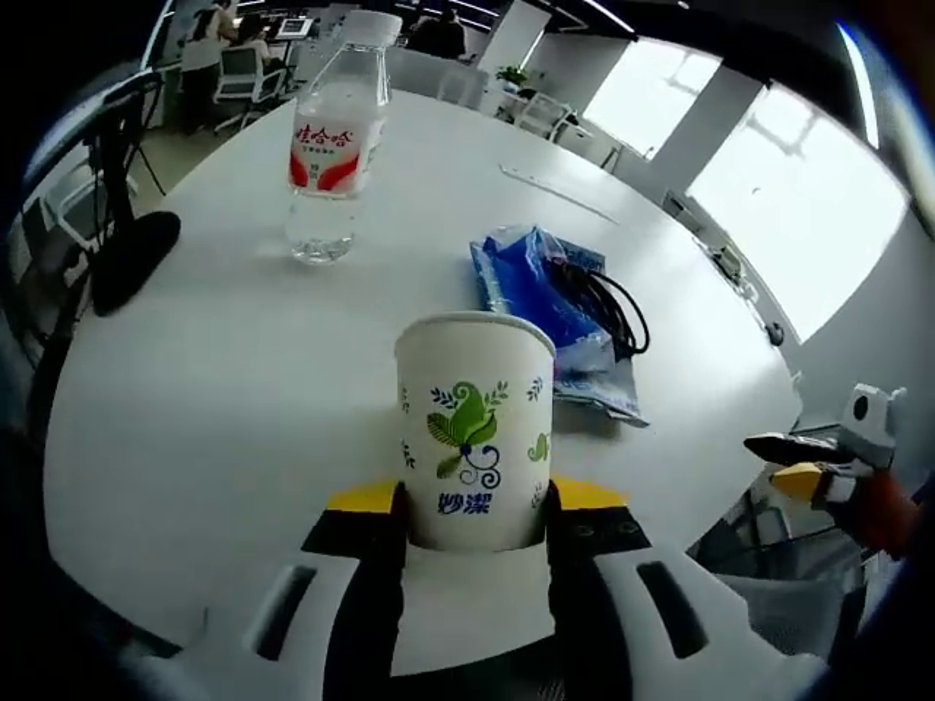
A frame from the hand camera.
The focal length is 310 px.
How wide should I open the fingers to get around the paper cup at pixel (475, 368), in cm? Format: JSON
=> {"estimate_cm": 5.2}
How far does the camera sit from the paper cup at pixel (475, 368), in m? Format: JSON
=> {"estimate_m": 0.099}
